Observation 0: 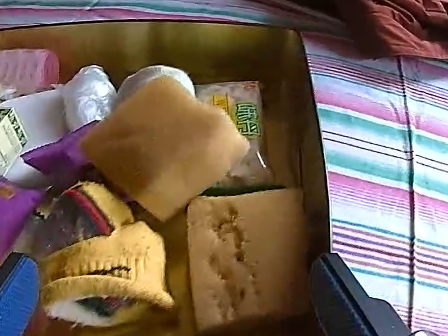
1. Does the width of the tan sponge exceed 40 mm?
yes
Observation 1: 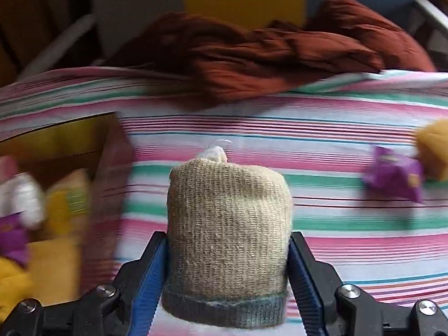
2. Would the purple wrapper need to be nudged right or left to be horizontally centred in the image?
left
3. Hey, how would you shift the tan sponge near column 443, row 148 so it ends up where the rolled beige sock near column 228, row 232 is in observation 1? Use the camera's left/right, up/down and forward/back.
left: 224 mm, down: 41 mm, back: 122 mm
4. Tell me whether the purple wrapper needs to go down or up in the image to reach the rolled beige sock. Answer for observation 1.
down
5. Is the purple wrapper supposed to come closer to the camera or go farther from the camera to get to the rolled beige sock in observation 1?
closer
